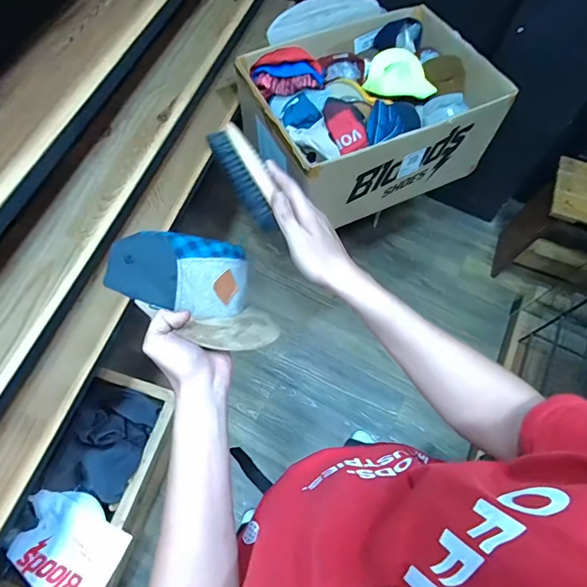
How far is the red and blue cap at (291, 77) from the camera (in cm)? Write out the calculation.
Edges: (251, 79), (320, 63)
True span across the line of sight ≈ 20.5 cm
Span in pixels = √((320 − 251)² + (79 − 63)²) = 71 px
Focal length ≈ 400 px
Depth = focal length × true span ÷ span in pixels = 400 × 20.5 ÷ 71 = 115.5 cm
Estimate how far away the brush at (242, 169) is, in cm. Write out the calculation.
Edges: (220, 129), (277, 226)
True span across the line of sight ≈ 13.0 cm
Span in pixels = √((277 − 220)² + (226 − 129)²) = 113 px
Depth = focal length × true span ÷ span in pixels = 400 × 13.0 ÷ 113 = 46.0 cm
